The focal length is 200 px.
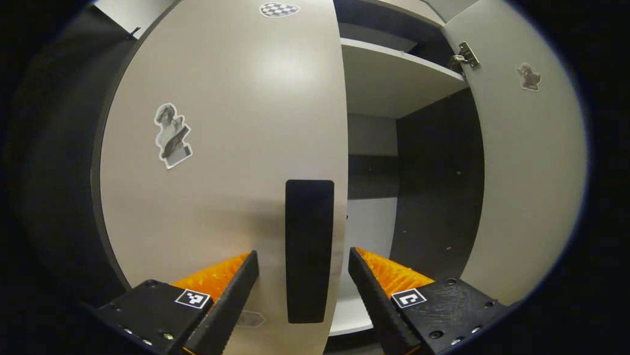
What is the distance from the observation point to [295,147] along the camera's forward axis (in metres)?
0.141

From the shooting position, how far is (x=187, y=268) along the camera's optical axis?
0.415ft

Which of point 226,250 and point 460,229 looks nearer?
point 226,250

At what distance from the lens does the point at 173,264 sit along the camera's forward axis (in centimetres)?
12.4

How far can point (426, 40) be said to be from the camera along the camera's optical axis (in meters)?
0.256

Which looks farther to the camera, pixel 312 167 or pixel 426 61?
pixel 426 61

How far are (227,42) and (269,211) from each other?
180mm

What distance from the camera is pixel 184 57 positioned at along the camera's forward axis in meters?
0.120

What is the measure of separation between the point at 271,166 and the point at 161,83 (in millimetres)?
142

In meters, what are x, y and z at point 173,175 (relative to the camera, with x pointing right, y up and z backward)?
(-0.112, 0.000, -0.124)

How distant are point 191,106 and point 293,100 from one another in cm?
8.6

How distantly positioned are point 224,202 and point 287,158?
0.060 meters

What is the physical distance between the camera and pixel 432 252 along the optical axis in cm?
32.8

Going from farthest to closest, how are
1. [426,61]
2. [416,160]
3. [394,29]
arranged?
[416,160]
[394,29]
[426,61]

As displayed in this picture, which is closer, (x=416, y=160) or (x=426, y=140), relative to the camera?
(x=426, y=140)

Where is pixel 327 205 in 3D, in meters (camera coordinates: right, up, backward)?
(0.007, -0.019, -0.112)

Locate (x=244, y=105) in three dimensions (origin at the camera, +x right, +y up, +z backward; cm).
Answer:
(-5.5, 6.3, -13.4)

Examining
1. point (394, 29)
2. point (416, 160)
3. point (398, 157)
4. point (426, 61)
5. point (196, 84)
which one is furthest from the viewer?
point (398, 157)

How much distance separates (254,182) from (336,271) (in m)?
0.105

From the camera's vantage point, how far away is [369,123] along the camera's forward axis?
0.452 m

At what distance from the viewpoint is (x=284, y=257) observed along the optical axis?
0.140m

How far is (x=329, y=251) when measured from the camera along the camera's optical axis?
0.114 meters

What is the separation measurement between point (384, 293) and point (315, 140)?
0.124m
